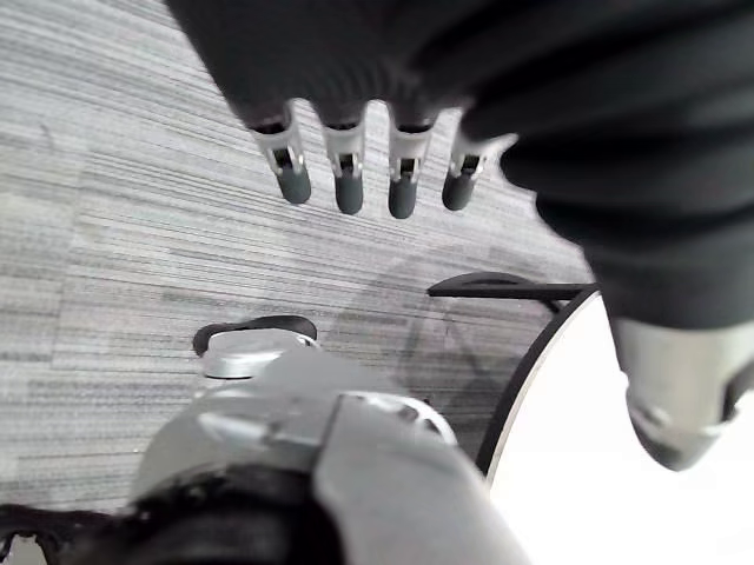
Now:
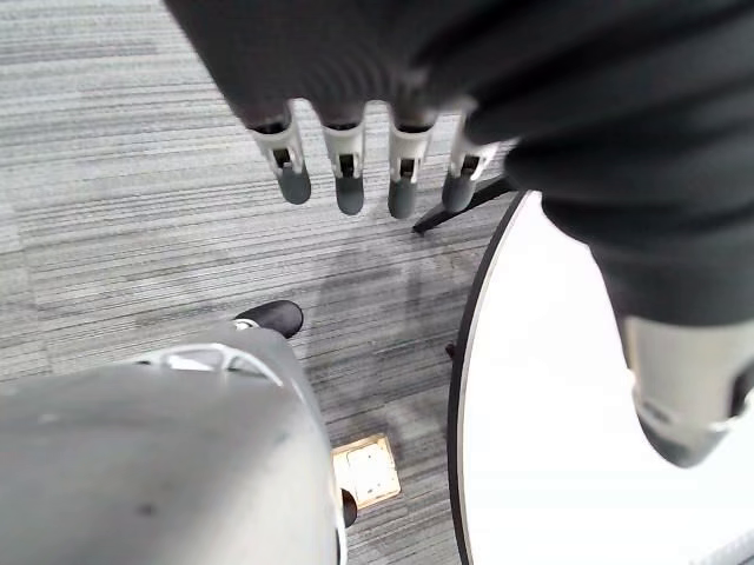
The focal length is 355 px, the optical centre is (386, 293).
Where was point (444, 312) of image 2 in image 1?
[429, 370]
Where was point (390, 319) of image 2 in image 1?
[385, 362]
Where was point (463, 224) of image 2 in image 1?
[465, 300]
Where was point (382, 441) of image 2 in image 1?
hidden
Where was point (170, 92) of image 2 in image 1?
hidden
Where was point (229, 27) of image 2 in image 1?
on the gripper
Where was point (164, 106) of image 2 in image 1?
hidden
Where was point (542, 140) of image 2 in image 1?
on the gripper
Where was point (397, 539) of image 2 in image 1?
out of view
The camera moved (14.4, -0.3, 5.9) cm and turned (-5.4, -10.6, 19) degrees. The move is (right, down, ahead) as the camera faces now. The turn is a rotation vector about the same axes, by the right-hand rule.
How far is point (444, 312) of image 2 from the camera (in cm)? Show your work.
Same point in image 1: (429, 370)
Lens distortion: small
With the camera's turn undone = (429, 370) rotated by (5.4, 10.6, -19) degrees = (514, 309)
Parallax in x = 514 − 444 = 70 px
Pixels from centre = 514 − 386 = 128 px
Depth = (focal length × move right − pixels from centre × move ahead) / parallax = (355 × 14.4 − 128 × 5.9) / 70 = (5112 − 755.2) / 70 = 4356.8 / 70 = 62.2 cm
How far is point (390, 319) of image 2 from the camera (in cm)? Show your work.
Same point in image 1: (385, 362)
Lens distortion: small
With the camera's turn undone = (385, 362) rotated by (5.4, 10.6, -19) degrees = (467, 315)
Parallax in x = 467 − 390 = 77 px
Pixels from centre = 467 − 386 = 81 px
Depth = (focal length × move right − pixels from centre × move ahead) / parallax = (355 × 14.4 − 81 × 5.9) / 77 = (5112 − 477.9) / 77 = 4634.1 / 77 = 60.2 cm
